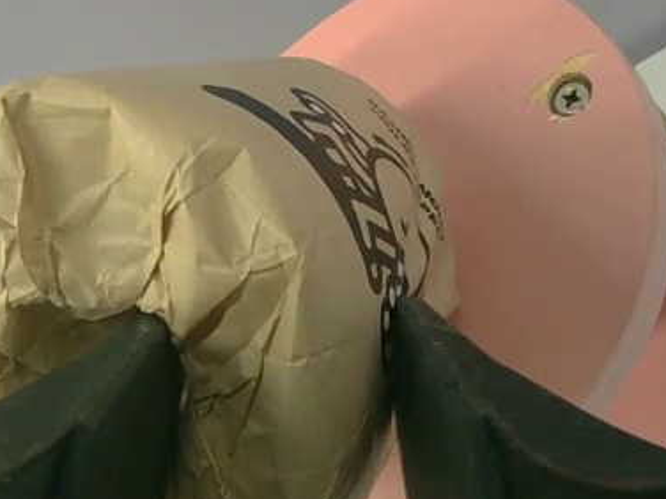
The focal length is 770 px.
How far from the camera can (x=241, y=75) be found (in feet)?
0.485

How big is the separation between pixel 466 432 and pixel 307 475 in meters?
0.041

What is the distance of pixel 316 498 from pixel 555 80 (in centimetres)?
15.1

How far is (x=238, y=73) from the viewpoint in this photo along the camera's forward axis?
149mm

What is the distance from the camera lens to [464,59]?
247 mm

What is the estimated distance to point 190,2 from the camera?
47.5 cm

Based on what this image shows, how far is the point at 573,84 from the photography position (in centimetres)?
22.1

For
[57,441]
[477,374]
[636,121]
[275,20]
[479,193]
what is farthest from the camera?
[275,20]

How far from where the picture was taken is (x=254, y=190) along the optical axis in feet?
0.373

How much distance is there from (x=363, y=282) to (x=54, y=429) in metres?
0.061

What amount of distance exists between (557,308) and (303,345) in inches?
4.33

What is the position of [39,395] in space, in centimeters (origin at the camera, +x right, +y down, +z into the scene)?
(-3.5, 1.7, 9.1)

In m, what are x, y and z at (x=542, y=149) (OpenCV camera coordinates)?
(0.060, -0.029, 0.220)

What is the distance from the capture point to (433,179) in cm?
19.9

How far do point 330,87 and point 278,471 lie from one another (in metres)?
0.088

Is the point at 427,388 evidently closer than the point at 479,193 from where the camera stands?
Yes

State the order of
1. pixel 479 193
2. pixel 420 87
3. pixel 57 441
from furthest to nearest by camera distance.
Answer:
pixel 420 87 → pixel 479 193 → pixel 57 441

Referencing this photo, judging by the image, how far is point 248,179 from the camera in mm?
114

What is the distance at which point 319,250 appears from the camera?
117mm

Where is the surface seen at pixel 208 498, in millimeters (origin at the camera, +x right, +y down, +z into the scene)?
(-20, 39, 123)

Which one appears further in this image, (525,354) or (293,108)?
(525,354)

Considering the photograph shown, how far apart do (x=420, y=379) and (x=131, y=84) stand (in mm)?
65
